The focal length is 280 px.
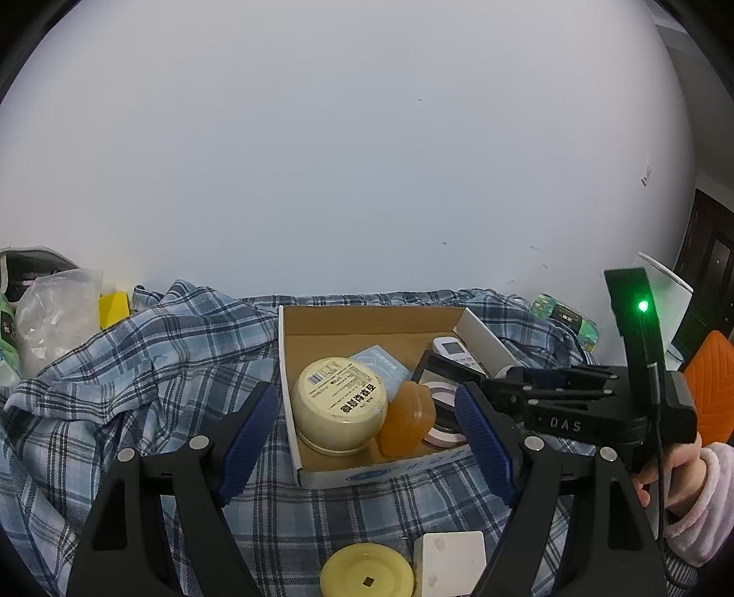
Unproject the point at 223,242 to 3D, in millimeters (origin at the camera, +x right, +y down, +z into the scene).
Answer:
(-177, -83, 309)

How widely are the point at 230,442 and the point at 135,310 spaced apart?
33.3 centimetres

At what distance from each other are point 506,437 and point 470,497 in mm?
157

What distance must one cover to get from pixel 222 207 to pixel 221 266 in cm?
7.6

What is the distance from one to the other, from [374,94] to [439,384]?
1.112 ft

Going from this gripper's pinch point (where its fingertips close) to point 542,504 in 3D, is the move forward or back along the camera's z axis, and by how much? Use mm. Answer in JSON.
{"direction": "back", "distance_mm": 86}

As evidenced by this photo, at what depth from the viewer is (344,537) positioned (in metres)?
0.14

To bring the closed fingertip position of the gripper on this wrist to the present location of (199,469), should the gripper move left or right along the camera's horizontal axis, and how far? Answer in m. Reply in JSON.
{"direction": "left", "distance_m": 0.044}

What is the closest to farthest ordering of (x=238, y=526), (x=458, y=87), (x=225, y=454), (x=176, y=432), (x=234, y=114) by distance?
(x=225, y=454) < (x=238, y=526) < (x=176, y=432) < (x=234, y=114) < (x=458, y=87)

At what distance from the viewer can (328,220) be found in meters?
0.35

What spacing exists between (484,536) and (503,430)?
0.15 meters

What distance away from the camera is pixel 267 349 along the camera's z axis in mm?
280

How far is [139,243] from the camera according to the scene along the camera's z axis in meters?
0.26

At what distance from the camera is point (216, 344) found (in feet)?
0.84

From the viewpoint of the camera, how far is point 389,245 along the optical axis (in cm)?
39.9

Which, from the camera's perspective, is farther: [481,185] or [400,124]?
[481,185]

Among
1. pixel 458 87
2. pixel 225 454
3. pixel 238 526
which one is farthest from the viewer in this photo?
pixel 458 87

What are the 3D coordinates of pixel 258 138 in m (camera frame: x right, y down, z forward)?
(-0.121, -0.193, 0.258)

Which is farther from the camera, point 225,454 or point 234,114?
point 234,114

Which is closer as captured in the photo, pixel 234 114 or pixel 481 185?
pixel 234 114

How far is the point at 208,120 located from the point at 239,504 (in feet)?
1.19

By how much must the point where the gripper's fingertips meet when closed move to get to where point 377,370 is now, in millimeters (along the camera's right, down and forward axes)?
(10, 21, 126)

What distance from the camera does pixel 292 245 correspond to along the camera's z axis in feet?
1.14

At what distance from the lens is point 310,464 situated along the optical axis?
7.23 inches

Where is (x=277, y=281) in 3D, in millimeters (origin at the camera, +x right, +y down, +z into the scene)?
(-120, -39, 366)

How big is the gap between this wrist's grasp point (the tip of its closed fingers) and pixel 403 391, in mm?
72

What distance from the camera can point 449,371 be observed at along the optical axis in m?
0.27
